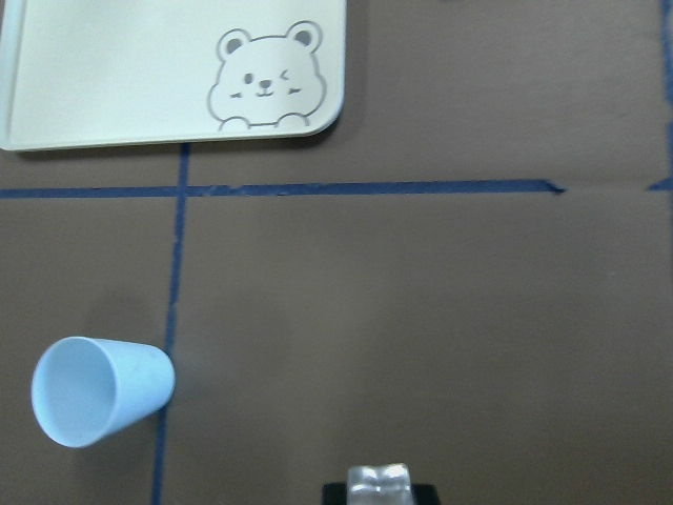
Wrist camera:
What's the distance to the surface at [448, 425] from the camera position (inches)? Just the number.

14.0

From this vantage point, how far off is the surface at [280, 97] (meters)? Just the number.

0.426

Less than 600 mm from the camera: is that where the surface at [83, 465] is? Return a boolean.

True

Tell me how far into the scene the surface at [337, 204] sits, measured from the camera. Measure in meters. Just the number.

0.402

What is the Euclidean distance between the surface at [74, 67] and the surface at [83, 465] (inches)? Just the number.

15.2

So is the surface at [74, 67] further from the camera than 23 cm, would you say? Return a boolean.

True

